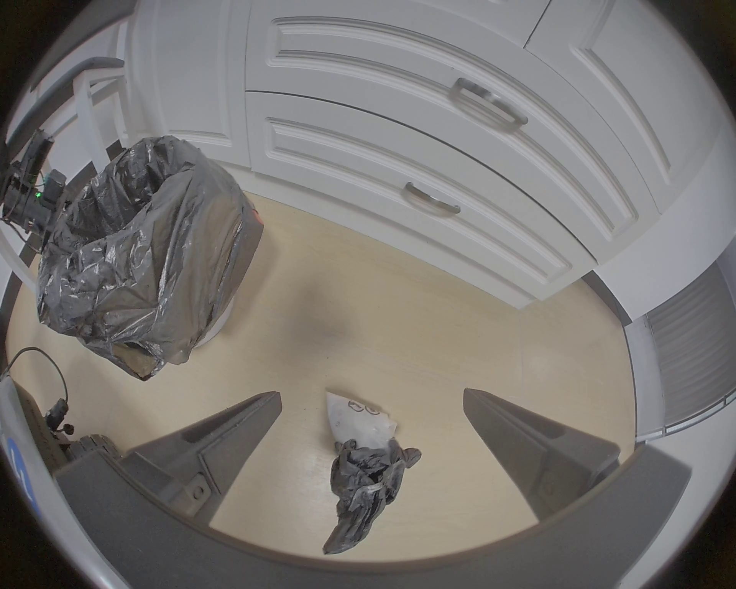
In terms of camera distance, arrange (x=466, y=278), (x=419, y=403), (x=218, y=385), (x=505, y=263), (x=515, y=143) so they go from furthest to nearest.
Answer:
(x=466, y=278), (x=505, y=263), (x=419, y=403), (x=218, y=385), (x=515, y=143)

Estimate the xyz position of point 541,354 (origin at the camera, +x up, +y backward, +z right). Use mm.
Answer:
(-175, -457, 510)

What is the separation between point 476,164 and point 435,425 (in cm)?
44.1

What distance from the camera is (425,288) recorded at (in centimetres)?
44.3

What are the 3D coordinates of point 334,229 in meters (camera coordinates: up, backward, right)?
(0.152, -0.454, -0.080)

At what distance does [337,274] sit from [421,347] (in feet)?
0.724

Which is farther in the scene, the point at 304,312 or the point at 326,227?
the point at 326,227

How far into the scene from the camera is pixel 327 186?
0.372 meters

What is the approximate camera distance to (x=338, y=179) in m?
0.352

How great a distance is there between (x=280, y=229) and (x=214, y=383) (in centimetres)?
33.6

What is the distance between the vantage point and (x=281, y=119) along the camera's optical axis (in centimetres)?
26.9

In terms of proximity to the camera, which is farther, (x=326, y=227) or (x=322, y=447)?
(x=326, y=227)

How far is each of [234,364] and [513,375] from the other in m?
0.588

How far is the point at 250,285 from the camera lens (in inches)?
13.50

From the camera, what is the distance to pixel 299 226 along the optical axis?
0.435 metres

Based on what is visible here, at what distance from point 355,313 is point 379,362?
0.100 m

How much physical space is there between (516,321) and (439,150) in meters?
0.487

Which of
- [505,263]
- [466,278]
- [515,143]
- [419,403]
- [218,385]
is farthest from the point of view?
[466,278]

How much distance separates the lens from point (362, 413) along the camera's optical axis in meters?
0.248

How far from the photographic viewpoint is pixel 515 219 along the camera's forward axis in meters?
0.300

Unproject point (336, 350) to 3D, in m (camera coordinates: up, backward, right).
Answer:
(-0.095, -0.330, -0.054)

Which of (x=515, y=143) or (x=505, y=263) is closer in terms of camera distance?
(x=515, y=143)

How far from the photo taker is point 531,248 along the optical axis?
1.072 ft
